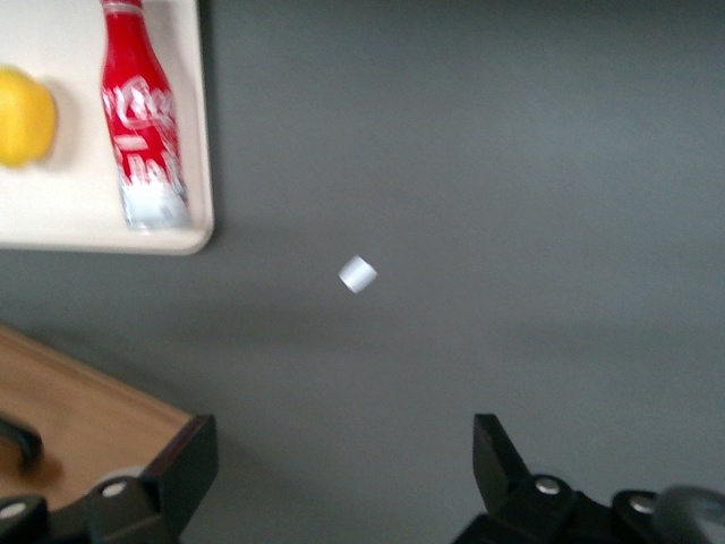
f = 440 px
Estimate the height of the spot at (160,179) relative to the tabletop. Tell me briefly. The spot at (160,179) is 36 millimetres above the tabletop.
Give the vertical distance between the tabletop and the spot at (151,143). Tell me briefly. The spot at (151,143) is 39 millimetres above the tabletop.
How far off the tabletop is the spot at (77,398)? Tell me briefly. Measured up from the tabletop, the spot at (77,398) is at 47 millimetres.
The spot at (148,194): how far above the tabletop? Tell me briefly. The spot at (148,194) is 38 millimetres above the tabletop.
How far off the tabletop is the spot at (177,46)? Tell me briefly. Relative to the tabletop, the height of the spot at (177,46) is 0 millimetres.
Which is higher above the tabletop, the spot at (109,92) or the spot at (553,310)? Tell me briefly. The one that's higher is the spot at (109,92).
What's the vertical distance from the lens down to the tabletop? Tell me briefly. The camera is 398 millimetres above the tabletop.
